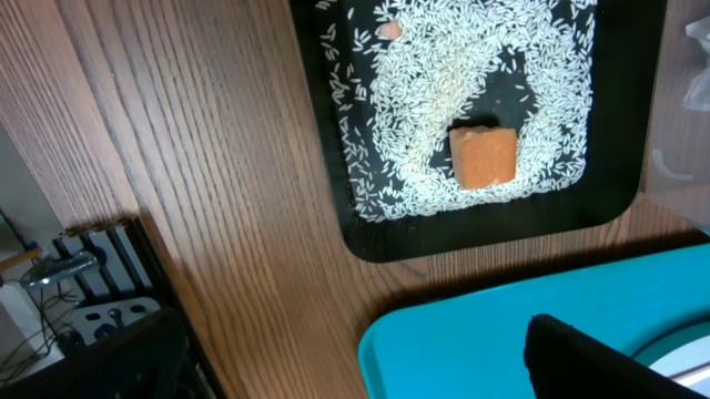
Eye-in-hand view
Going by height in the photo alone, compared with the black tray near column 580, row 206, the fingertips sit lower.
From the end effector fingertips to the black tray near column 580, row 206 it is 23.7 centimetres.
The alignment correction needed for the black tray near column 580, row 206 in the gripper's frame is 16.5 centimetres right and 4.7 centimetres down.
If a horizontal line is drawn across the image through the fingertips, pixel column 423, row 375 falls below it.
